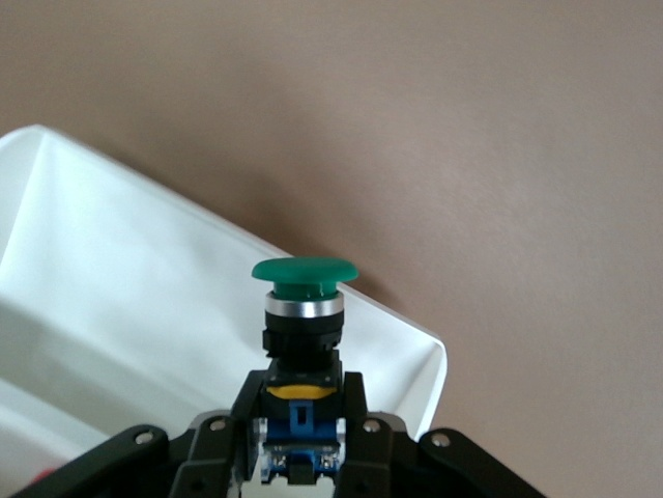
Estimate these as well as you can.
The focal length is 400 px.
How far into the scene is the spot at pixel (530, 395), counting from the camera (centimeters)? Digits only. 30.5
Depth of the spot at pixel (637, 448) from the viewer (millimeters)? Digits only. 304
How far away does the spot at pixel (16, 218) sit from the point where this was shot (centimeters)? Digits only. 22.5
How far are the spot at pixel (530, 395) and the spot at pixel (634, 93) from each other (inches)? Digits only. 8.7
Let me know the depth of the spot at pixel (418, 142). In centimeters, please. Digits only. 27.8
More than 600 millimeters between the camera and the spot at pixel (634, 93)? No.
